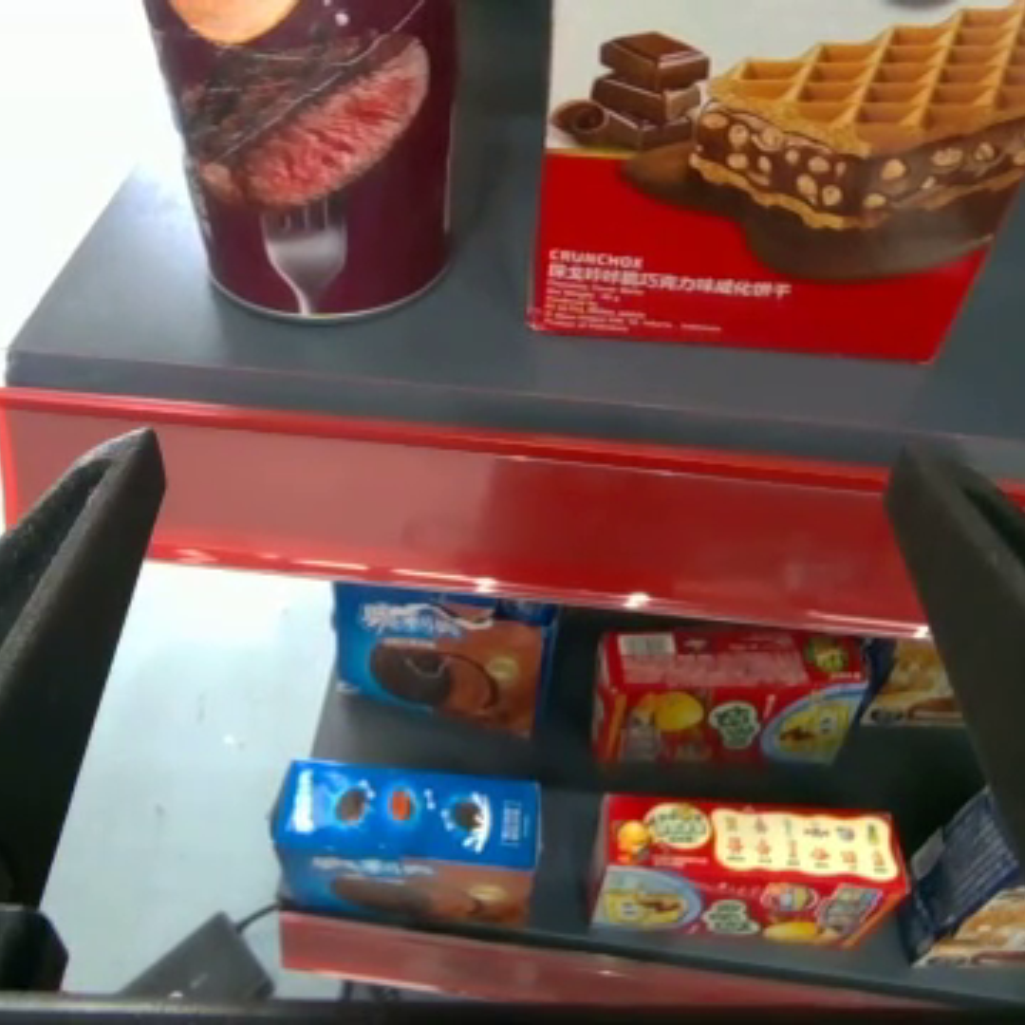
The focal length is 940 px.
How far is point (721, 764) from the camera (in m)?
0.579
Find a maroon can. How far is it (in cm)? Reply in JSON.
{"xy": [308, 81], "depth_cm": 19.3}
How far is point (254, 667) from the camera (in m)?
1.146
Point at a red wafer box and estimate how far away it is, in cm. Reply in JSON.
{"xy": [718, 869], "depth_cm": 46.0}
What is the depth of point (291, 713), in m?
1.110
